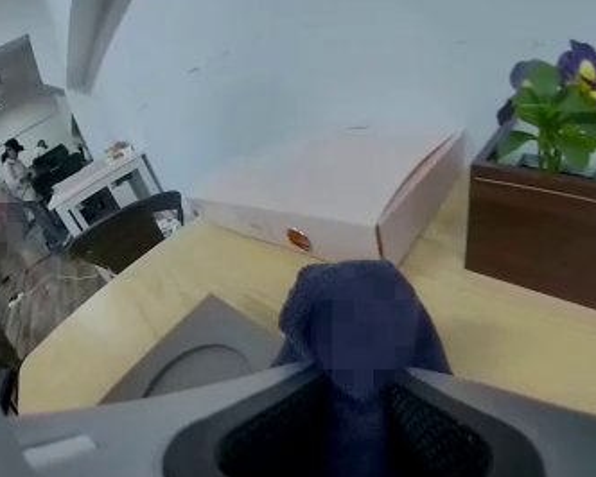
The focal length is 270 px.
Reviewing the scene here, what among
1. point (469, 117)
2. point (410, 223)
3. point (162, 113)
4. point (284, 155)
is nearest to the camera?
point (410, 223)

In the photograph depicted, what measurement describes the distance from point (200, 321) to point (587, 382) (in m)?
0.25

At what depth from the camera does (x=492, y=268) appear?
176 mm

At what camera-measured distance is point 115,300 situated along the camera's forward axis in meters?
0.35

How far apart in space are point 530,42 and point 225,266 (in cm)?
43.0

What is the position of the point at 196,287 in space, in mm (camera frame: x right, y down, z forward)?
(-116, 55, 309)

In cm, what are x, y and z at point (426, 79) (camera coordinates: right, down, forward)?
(16.0, -21.2, 29.8)

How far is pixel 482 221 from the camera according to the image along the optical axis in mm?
162

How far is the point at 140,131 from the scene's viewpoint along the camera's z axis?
53.70 inches

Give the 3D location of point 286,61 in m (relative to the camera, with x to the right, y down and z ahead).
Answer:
(-0.032, -0.318, 0.447)

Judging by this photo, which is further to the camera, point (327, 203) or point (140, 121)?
point (140, 121)

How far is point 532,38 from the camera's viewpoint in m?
0.18

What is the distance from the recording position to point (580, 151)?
101 mm

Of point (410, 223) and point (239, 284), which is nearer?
point (410, 223)

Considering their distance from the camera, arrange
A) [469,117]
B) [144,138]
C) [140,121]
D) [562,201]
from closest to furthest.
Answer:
[562,201] < [469,117] < [140,121] < [144,138]

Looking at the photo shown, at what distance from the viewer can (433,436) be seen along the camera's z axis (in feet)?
0.22

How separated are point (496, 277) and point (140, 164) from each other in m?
1.80

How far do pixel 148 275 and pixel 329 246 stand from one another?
0.924 feet

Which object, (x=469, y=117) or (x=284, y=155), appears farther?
(x=284, y=155)

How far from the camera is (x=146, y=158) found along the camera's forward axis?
5.070 feet

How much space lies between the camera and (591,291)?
0.12 metres

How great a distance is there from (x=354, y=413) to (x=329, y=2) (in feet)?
1.56

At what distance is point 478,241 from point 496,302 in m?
0.05
